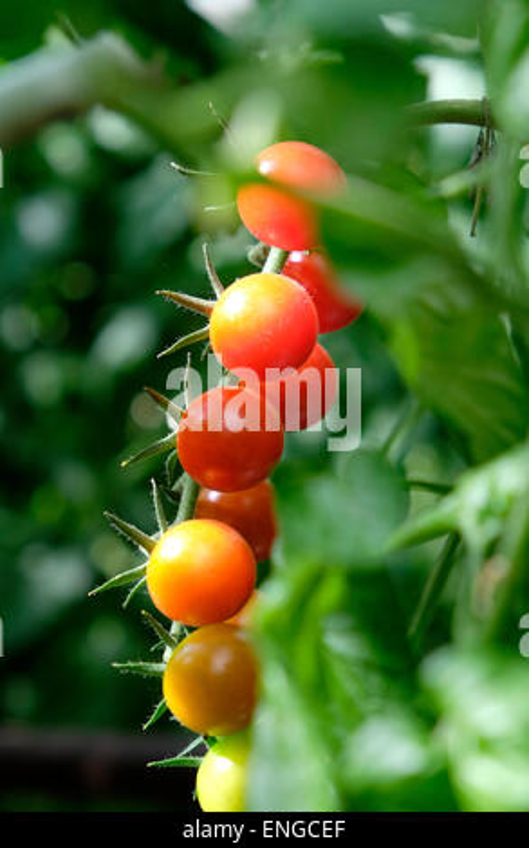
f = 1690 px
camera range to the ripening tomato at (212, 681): 41.7cm
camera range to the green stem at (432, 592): 37.1cm
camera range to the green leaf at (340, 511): 34.4cm
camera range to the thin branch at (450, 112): 43.7cm
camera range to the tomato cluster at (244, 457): 43.8cm
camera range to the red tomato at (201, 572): 41.8cm
